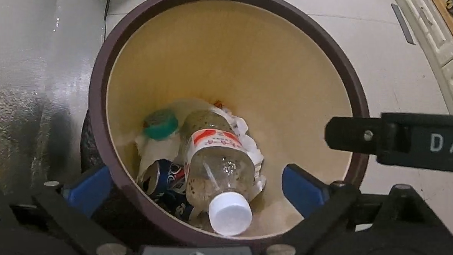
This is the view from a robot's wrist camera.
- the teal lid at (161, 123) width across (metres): 0.050
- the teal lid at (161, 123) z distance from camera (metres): 0.397
